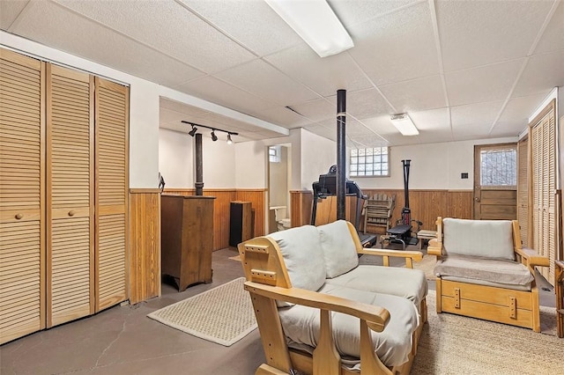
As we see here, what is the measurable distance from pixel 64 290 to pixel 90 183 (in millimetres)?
910

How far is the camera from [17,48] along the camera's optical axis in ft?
6.76

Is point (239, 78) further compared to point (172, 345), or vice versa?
point (239, 78)

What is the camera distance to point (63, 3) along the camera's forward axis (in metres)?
1.73

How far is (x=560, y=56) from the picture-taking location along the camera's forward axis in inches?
92.6

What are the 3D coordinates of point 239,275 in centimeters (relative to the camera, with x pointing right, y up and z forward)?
(-58, -118, 378)

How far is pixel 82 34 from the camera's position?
6.76 feet

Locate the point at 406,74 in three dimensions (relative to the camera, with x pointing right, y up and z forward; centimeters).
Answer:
(123, 111, 276)

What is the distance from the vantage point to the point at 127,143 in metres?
2.75

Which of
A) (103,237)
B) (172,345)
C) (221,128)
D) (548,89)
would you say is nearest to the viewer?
(172,345)

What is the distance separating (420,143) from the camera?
6.61m

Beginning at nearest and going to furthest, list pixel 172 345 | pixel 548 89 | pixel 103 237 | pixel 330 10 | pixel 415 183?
1. pixel 330 10
2. pixel 172 345
3. pixel 103 237
4. pixel 548 89
5. pixel 415 183

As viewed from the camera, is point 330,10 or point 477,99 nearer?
point 330,10

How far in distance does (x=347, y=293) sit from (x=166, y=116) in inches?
133

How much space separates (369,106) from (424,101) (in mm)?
668

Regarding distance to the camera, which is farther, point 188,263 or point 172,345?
point 188,263

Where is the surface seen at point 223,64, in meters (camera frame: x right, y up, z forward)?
(-0.53, 1.12, 2.55)

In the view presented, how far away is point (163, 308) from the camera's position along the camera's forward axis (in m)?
2.67

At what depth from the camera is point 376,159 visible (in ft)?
24.2

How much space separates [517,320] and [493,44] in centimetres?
222

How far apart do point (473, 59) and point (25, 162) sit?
3728 mm

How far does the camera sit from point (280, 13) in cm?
170

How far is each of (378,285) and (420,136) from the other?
4846mm
